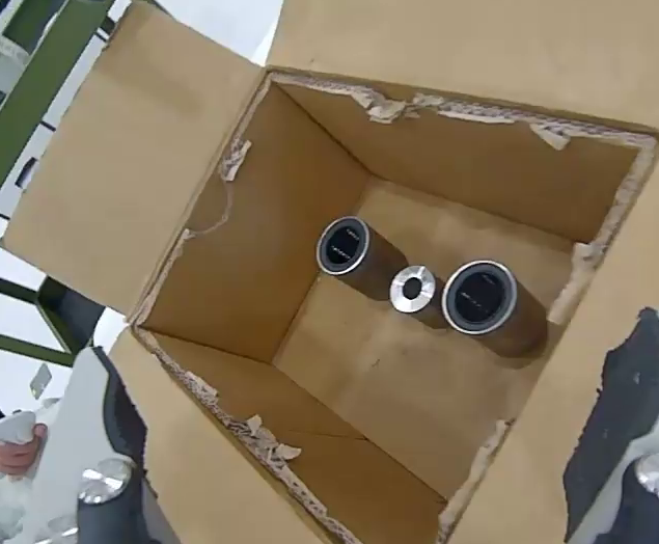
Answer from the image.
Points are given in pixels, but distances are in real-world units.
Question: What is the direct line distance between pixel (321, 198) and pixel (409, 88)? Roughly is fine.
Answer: 19 centimeters

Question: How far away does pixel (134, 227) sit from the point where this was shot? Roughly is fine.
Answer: 40 centimeters

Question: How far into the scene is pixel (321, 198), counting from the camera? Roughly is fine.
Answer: 48 centimeters

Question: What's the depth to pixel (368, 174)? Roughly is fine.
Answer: 51 centimeters

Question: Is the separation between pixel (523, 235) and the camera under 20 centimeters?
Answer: no

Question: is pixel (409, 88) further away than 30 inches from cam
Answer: no

